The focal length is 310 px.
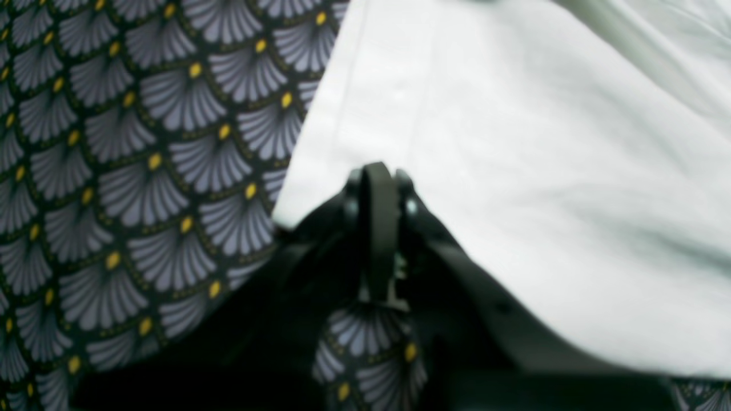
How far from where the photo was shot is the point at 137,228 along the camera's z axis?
0.121 m

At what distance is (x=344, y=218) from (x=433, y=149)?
0.056 metres

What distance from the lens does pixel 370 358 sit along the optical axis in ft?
0.400

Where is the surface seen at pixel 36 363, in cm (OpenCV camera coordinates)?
(-12.7, 5.9, 11.4)

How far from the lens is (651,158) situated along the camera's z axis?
4.86 inches

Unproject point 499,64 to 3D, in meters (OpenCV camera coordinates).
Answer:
(0.053, -0.060, 0.128)

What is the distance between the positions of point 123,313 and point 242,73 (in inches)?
4.15

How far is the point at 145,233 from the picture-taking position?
121mm

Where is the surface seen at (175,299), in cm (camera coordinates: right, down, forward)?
(-7.5, 3.5, 11.8)

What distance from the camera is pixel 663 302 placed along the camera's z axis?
11.7 centimetres

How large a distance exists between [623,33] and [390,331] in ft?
0.518

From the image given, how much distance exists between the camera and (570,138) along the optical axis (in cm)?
12.5

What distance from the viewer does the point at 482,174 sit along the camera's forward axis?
0.413ft

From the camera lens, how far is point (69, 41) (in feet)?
0.425

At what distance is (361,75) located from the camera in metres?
0.129

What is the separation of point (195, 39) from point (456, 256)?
13.7cm

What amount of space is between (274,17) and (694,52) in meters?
0.179

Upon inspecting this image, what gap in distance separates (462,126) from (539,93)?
35 millimetres
